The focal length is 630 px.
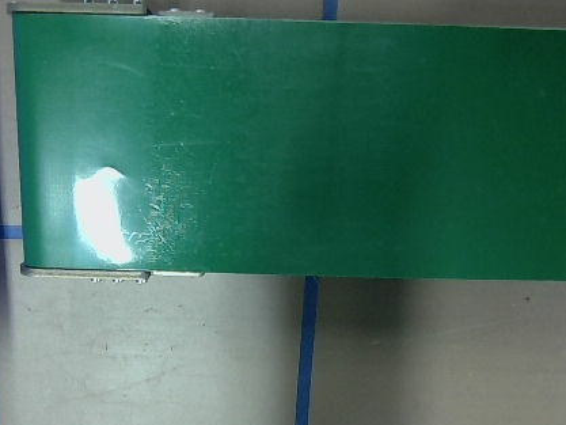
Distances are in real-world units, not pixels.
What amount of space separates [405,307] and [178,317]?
6.64 inches

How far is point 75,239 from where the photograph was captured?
1.244 feet

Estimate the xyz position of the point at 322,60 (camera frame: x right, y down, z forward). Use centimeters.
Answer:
(2.3, -8.8, 37.3)

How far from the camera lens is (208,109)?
0.373m

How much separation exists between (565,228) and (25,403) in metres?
0.400

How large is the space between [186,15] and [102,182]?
0.357 ft

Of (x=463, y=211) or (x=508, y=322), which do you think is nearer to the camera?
(x=463, y=211)

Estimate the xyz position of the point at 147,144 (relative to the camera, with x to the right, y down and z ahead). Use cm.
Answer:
(-8.1, -4.0, 37.4)

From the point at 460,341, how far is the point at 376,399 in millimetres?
77

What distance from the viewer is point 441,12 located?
44.0 centimetres

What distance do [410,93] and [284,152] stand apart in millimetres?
81

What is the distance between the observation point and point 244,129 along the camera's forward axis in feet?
1.233

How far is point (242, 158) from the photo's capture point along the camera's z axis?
1.240 feet

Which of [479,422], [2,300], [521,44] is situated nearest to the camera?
[521,44]

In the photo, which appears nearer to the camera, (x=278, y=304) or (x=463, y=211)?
(x=463, y=211)

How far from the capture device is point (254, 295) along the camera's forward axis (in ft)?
1.515

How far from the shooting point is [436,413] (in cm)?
48.2

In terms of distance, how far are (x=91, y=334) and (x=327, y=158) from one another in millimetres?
224

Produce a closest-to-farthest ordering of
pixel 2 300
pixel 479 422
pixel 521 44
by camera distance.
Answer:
pixel 521 44, pixel 2 300, pixel 479 422

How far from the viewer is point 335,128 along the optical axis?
378 millimetres

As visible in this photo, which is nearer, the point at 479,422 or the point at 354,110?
the point at 354,110

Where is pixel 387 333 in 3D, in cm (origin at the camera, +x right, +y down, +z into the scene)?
(7.8, 9.1, 47.1)

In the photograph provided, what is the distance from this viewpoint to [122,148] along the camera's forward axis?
37.4cm
